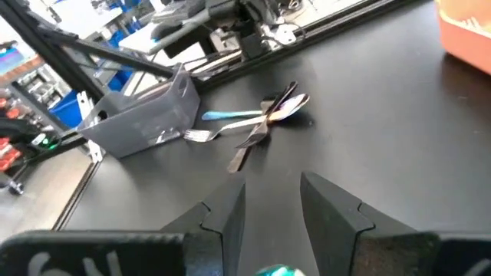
Question: Tell me whether the jaws would still fall short of the dark fork at (258, 135) once pushed 10 centimetres along their axis.
Answer: Yes

Question: Is the dark fork at (258, 135) on the gripper's line, within 3 centimetres?
Answer: No

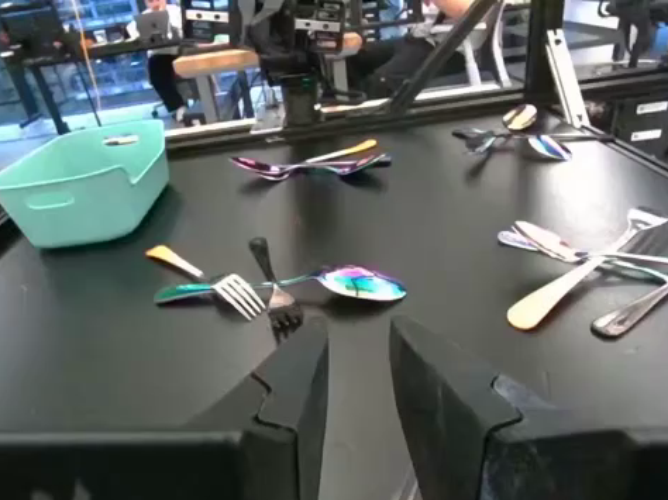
Question: Tell me whether the jaws would still fall short of the dark fork at (285, 310) once pushed 40 centimetres along their axis.
Answer: No

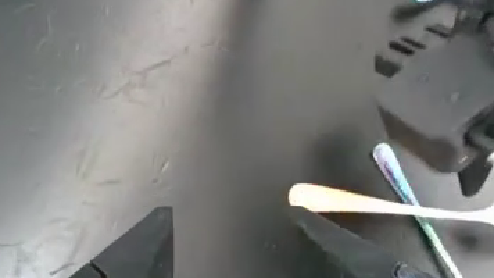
Question: Tell me whether the jaws would still fall short of the silver fork at (321, 199) once pushed 40 centimetres along their axis.
Answer: No

